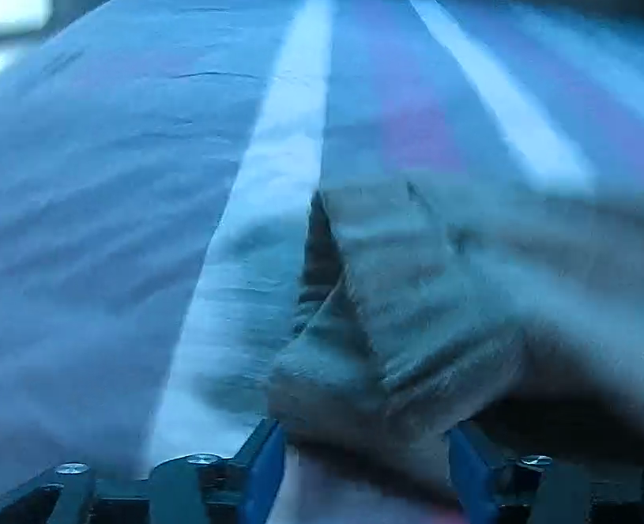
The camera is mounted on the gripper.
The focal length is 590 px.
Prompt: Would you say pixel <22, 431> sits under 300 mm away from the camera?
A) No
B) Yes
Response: B

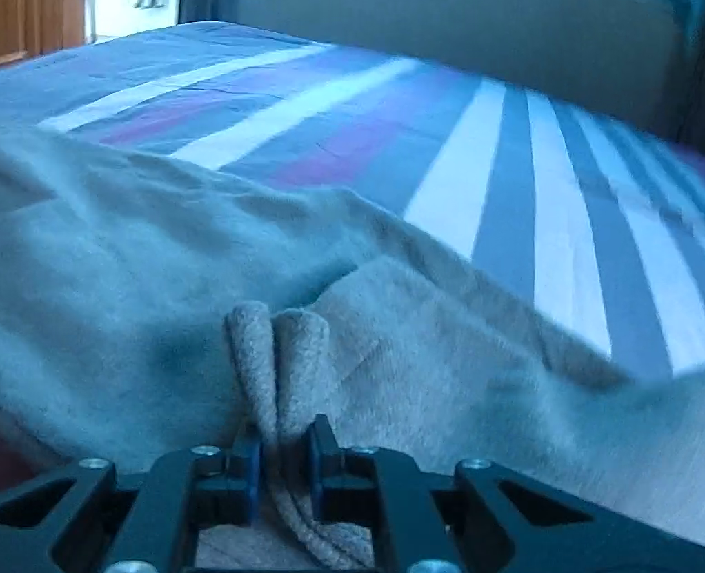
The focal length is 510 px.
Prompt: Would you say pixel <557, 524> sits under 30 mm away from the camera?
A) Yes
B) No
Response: B

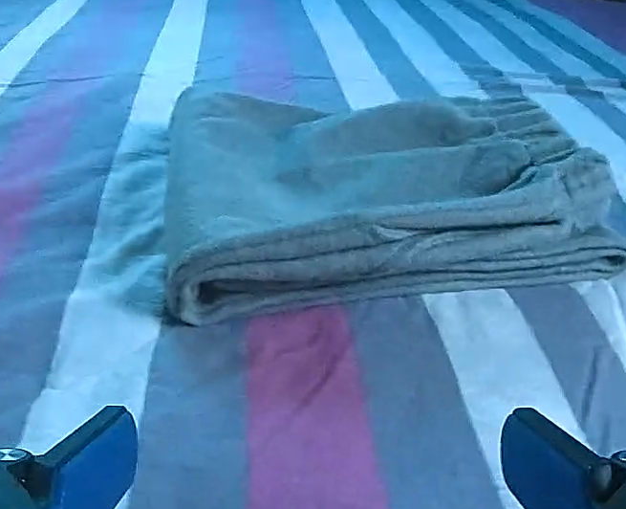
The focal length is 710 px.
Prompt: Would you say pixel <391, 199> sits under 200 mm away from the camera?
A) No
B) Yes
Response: A

